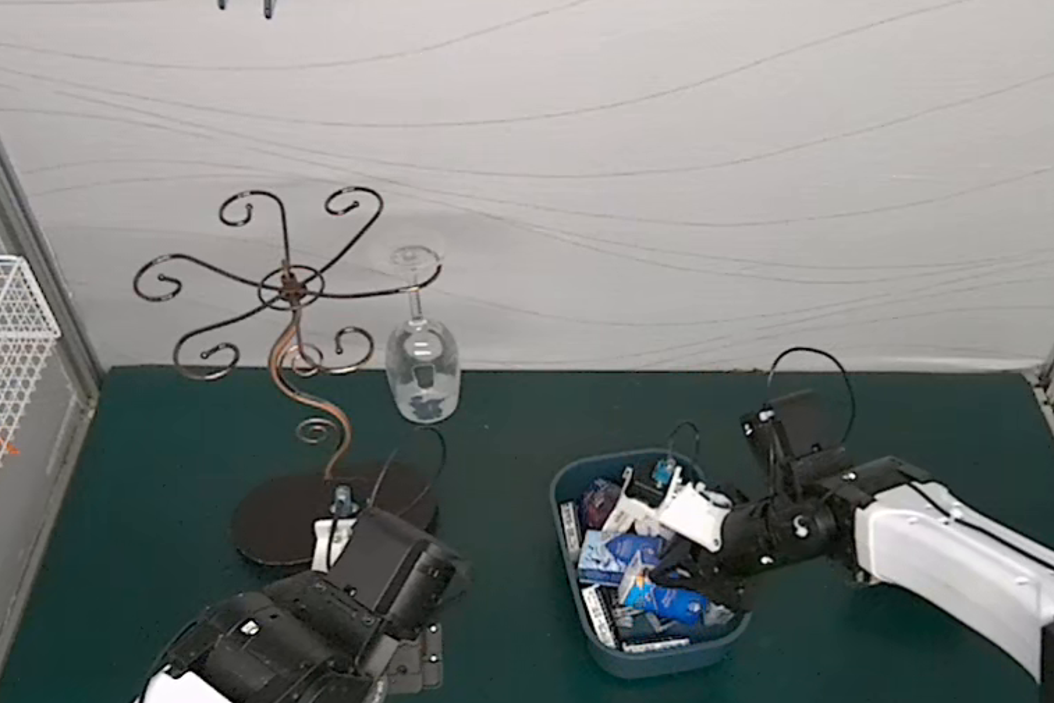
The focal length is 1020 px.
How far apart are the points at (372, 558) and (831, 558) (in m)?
0.333
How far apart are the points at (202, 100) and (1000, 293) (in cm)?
89.8
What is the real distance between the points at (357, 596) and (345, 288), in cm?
37.2
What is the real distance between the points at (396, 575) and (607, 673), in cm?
45.0
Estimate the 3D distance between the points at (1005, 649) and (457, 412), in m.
0.545
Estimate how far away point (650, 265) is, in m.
1.175
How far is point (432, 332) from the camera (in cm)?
93.2
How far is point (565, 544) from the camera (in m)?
1.019
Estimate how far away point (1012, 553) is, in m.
0.598
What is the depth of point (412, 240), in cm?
87.1
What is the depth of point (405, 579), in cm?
58.4
